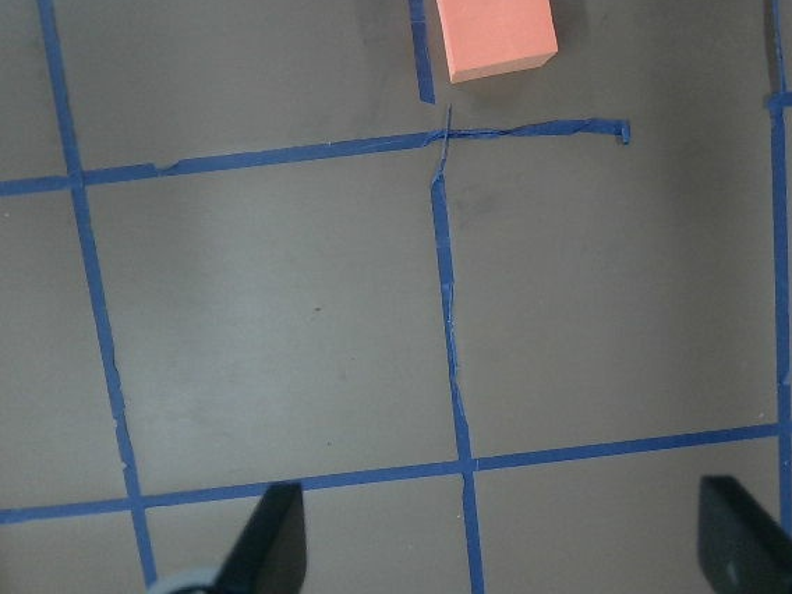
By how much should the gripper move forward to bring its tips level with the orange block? Approximately 22.7 cm.
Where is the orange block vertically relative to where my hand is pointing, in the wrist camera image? Up: 17.5 cm.
